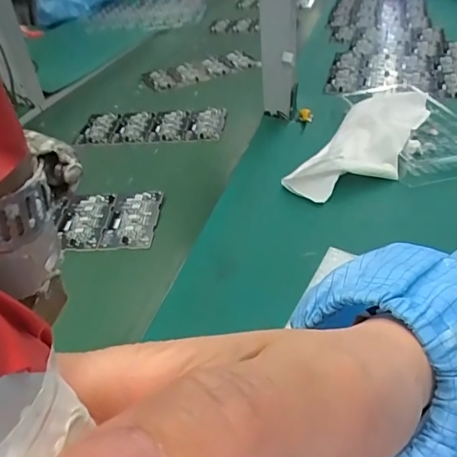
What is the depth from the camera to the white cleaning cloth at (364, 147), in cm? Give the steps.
Opposite edges: (422, 92), (316, 202)
True span parallel to the image plane ≈ 18.8 cm
Span in the image = √((422 - 316)² + (202 - 92)²) = 153 px
Focal length ≈ 450 px
Depth = focal length × true span / span in the image = 450 × 18.8 / 153 = 55.3 cm
